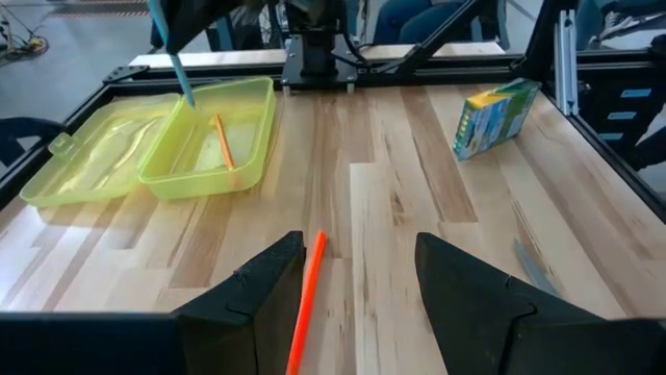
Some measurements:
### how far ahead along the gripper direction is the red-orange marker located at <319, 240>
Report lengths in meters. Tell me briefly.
0.200 m forward.

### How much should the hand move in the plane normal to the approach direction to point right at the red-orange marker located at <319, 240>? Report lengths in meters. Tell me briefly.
Go 0.026 m left and 0.104 m down.

